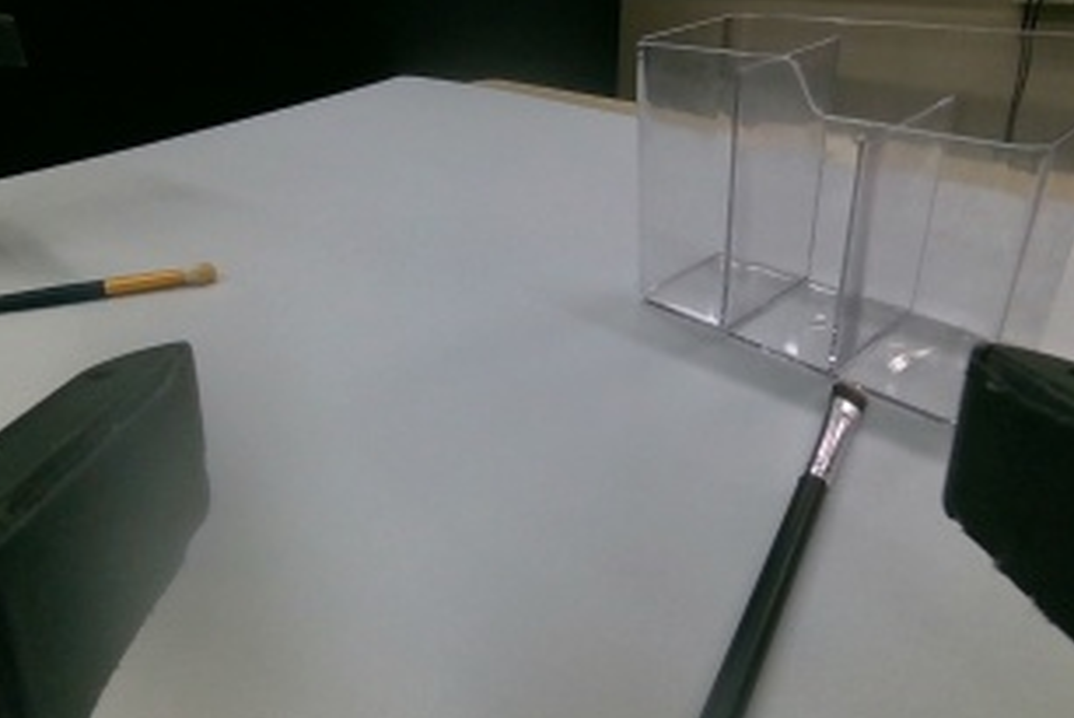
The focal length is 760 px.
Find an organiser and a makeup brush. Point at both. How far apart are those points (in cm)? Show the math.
Organiser: at (872, 152), depth ≈ 20.5 cm
Makeup brush: at (89, 292), depth ≈ 34.4 cm
Difference across the image ≈ 29.0 cm
Depth difference = 34.4 - 20.5 = 13.9 cm
Distance = √(difference across the image² + depth difference²) = √(29.0² + 13.9²) = 32.2 cm
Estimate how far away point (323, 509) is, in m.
0.213
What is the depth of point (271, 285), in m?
0.345
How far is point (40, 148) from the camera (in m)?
0.796
